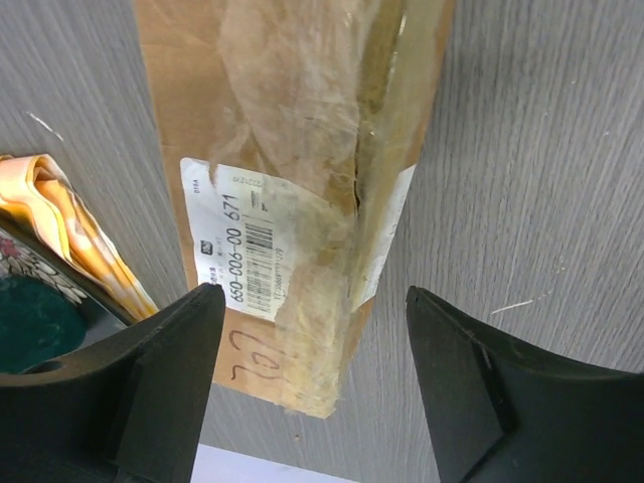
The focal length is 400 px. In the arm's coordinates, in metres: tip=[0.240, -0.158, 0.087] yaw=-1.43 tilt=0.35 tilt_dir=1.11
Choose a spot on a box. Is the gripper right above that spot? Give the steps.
Box: at (292, 103)
Spot straight below the gripper: (313, 292)
Offset right in the picture ≈ -0.005 m
Offset up in the picture ≈ 0.071 m
Picture right, in the arm's axes = (cos(yaw), sin(yaw)) = (cos(-1.43), sin(-1.43)) = (0.140, -0.990)
Picture up, in the arm's axes = (-sin(yaw), cos(yaw)) = (0.990, 0.140)
Move = offset right × picture right + offset up × picture up = -0.005 × (0.140, -0.990) + 0.071 × (0.990, 0.140) = (0.070, 0.015) m
Goal = tip + move = (0.240, -0.158) + (0.070, 0.015) = (0.310, -0.143) m
Length of the move = √(0.070² + 0.015²) = 0.072 m
Lined up (within 0.02 m)? 0.072 ≥ 0.02, so no
